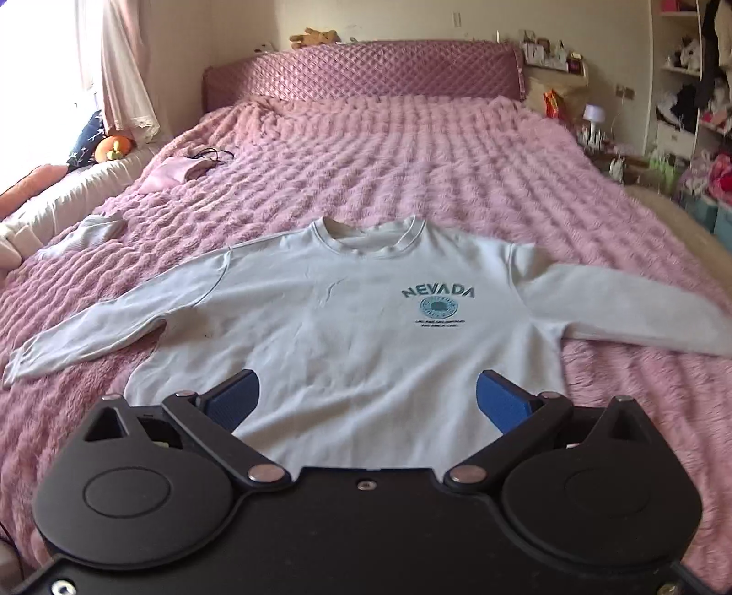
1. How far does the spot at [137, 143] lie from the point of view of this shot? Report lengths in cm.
roughly 123.0 cm
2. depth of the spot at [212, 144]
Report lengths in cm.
roughly 136.0 cm
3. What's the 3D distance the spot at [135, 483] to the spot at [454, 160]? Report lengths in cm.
roughly 106.9 cm
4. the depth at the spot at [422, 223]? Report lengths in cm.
roughly 59.2 cm
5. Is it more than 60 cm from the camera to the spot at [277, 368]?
no
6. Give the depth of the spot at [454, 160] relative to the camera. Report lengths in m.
roughly 0.965 m
